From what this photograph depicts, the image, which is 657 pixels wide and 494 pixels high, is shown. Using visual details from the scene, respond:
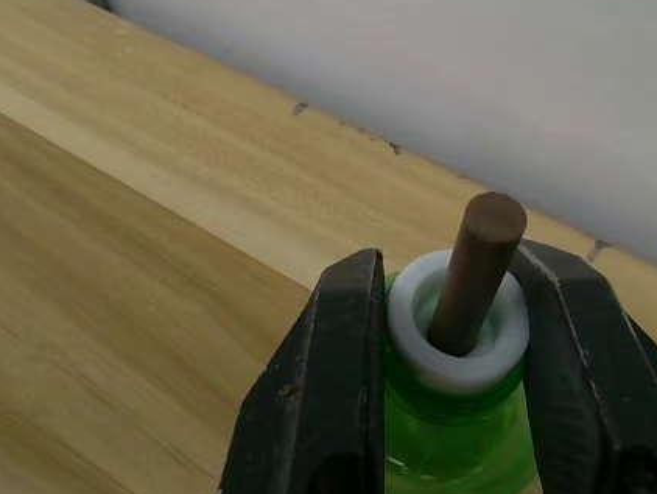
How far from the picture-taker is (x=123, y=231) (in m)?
0.176

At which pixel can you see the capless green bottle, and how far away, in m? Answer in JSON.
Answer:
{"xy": [458, 446], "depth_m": 0.093}

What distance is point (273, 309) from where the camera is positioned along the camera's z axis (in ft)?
0.526

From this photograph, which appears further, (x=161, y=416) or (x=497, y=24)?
(x=497, y=24)

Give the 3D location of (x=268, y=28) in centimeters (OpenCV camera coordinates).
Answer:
(-2.5, -9.0, 24.7)

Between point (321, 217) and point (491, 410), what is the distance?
98mm

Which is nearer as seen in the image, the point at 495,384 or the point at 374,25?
the point at 495,384

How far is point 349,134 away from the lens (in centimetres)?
19.4

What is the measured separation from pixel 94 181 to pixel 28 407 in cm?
6.8

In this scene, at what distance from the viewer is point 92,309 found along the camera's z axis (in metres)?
0.163

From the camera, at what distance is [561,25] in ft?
0.558

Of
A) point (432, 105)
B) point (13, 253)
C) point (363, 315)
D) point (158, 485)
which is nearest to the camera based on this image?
point (363, 315)

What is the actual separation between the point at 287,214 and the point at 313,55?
96 mm

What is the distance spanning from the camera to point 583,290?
0.076m

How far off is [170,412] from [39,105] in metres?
0.119

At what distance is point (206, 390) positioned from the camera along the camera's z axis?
0.149 meters

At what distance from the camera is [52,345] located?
0.158 metres

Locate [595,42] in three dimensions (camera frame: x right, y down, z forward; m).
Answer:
(0.079, -0.060, 0.168)
